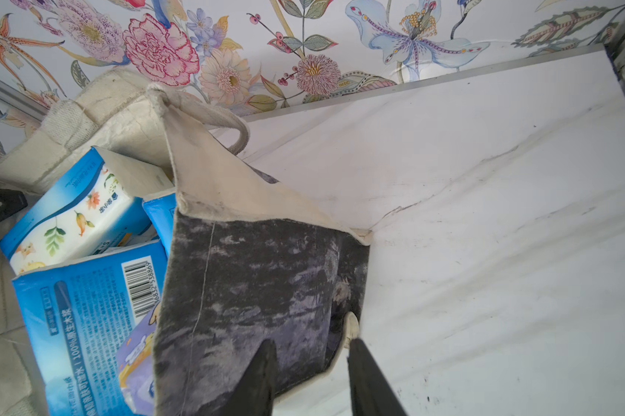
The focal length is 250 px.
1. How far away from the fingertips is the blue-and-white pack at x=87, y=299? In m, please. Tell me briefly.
That's about 0.206m.
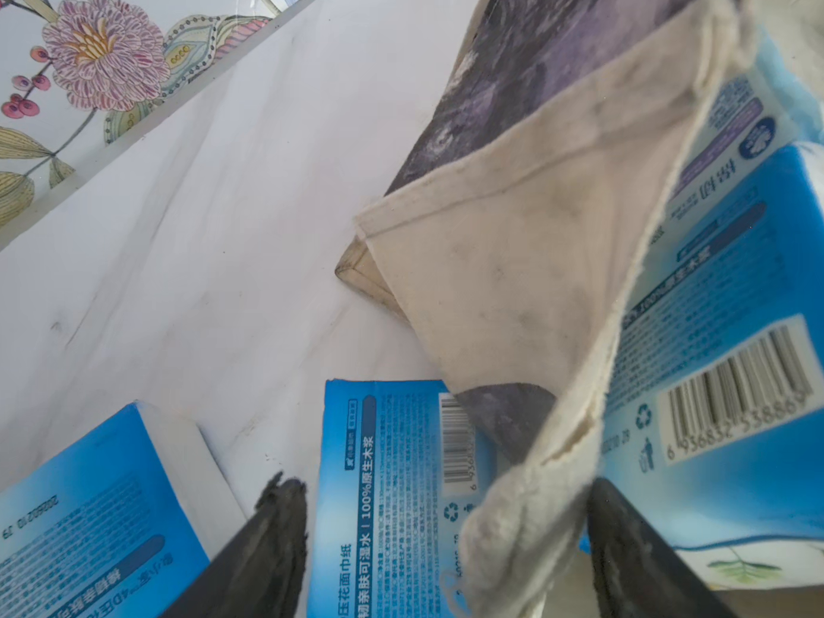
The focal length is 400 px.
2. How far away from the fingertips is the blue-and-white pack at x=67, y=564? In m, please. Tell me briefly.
That's about 0.196m.
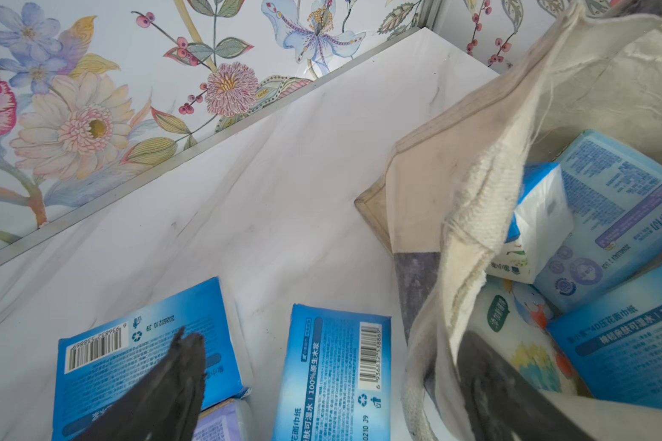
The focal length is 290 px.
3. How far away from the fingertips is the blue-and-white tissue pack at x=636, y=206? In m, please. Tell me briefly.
That's about 0.272m.
